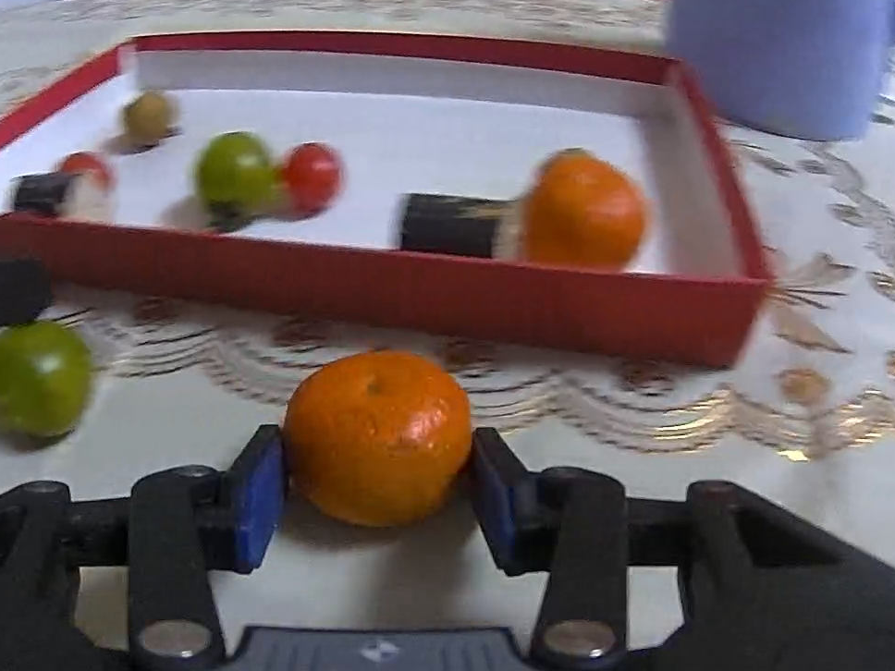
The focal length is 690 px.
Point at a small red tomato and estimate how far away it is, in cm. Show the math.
Position in the image: (312, 173)
Endpoints: (301, 144), (325, 208)
Apparent span = √((325 − 301)² + (208 − 144)²) = 68 px
Real span ≈ 2.7 cm
Depth = focal length × real span ÷ apparent span = 690 × 2.7 ÷ 68 = 27.4 cm
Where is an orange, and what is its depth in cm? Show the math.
Position in the image: (378, 436)
Endpoints: (284, 438), (471, 438)
Apparent span = 471 − 284 = 187 px
Real span ≈ 3.7 cm
Depth = focal length × real span ÷ apparent span = 690 × 3.7 ÷ 187 = 13.7 cm
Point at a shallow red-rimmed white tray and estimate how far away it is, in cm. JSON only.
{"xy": [414, 111], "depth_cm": 34.5}
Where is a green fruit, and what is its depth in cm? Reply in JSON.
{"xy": [34, 382], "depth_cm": 16.8}
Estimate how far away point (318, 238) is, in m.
0.257
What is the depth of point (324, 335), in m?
0.214
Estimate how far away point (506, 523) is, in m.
0.100
